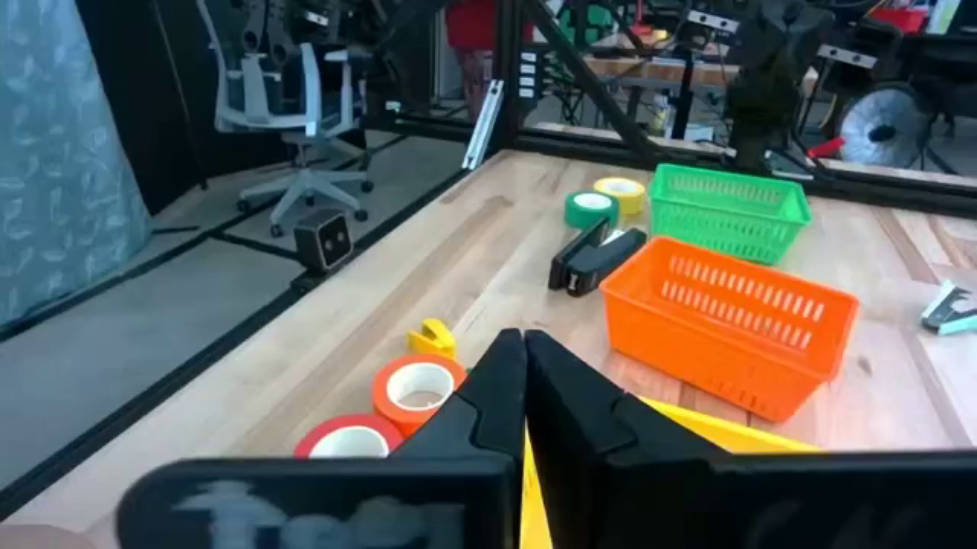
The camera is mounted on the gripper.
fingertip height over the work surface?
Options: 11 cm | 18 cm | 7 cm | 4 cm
18 cm

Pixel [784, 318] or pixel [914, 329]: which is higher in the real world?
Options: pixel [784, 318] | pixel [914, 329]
pixel [784, 318]

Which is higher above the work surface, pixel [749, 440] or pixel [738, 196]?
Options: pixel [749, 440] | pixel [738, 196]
pixel [749, 440]

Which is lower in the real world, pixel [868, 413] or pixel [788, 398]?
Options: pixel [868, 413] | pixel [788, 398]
pixel [868, 413]

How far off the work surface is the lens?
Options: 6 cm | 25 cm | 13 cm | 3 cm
25 cm

